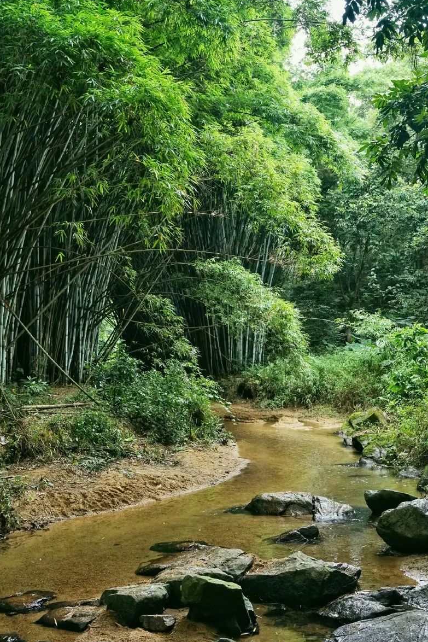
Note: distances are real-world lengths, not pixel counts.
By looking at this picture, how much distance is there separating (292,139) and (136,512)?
26.9 feet

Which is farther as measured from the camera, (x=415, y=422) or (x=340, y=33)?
(x=415, y=422)

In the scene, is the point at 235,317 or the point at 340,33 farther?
the point at 235,317

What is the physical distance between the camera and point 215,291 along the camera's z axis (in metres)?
9.41

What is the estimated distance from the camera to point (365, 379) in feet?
35.8

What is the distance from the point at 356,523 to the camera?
4.56 metres

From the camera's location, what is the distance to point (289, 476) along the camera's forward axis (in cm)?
627

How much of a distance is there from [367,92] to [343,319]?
26.3 feet

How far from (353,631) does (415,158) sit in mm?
2174

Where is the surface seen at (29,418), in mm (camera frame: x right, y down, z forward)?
(-1699, 900, 5649)

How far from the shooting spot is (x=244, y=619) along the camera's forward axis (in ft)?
9.34

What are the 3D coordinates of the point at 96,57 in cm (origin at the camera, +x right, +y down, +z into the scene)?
(-89, -199, 483)

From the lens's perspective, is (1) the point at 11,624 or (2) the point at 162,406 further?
(2) the point at 162,406

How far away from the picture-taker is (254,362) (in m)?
12.6

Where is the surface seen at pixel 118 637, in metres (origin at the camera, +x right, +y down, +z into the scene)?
(-0.45, 1.48, 2.78)

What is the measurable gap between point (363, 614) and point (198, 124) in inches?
290

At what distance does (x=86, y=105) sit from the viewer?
516cm

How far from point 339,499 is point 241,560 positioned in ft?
6.26

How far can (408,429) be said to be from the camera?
629cm

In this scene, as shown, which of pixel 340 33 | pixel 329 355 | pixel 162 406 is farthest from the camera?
pixel 329 355

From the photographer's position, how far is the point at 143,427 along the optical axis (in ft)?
22.4

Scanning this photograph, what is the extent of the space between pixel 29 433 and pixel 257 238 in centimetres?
782

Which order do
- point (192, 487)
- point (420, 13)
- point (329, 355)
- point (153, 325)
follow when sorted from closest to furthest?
point (420, 13)
point (192, 487)
point (153, 325)
point (329, 355)
